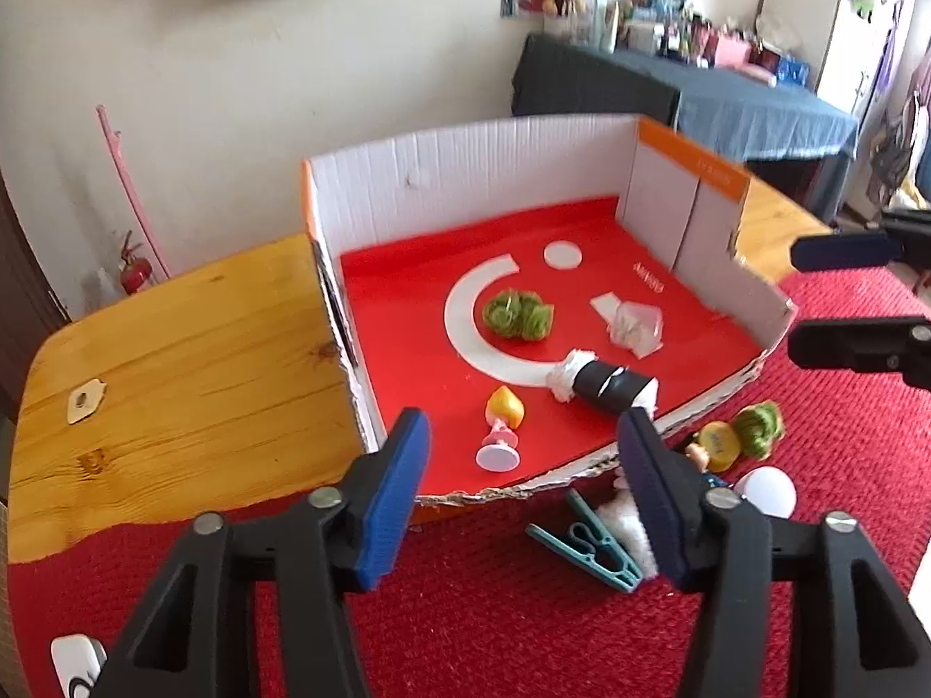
[request] If the photo were a map with north at the top, would the teal clip be north of the green pompom?
[reply] No
[request] To move the black-and-white roll away from the middle of the image, do I slide it left or right?
[reply] Right
